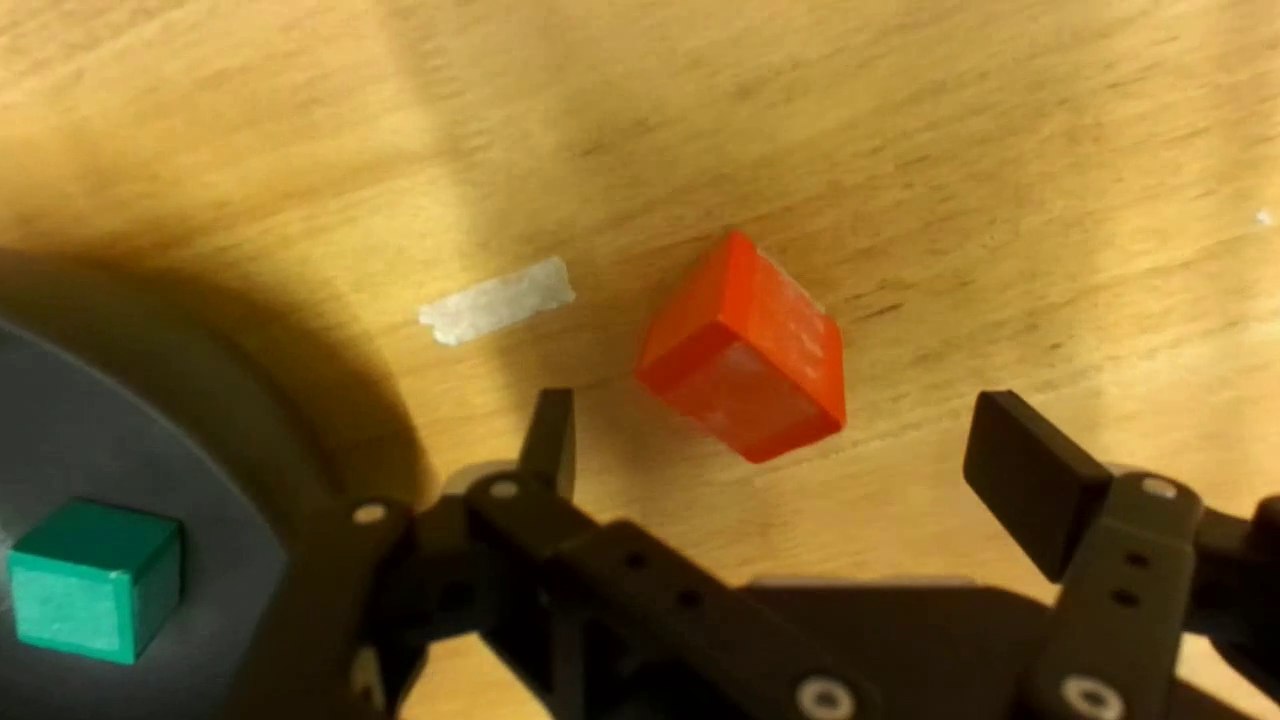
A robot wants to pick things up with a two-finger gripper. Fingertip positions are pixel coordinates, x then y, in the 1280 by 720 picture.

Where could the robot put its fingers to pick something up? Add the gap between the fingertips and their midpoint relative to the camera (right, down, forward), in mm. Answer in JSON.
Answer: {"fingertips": [[657, 205], [831, 451]], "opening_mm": 79, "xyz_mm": [26, -6, 179]}

